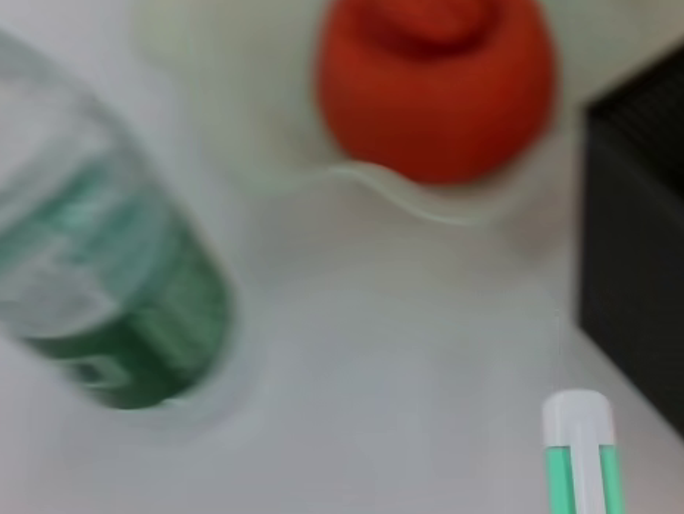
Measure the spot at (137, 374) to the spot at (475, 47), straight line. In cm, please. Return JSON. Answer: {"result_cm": 15}
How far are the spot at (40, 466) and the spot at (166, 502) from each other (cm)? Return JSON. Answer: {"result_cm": 5}
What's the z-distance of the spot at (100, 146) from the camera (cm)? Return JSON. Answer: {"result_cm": 21}
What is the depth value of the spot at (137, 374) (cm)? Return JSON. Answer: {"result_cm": 26}
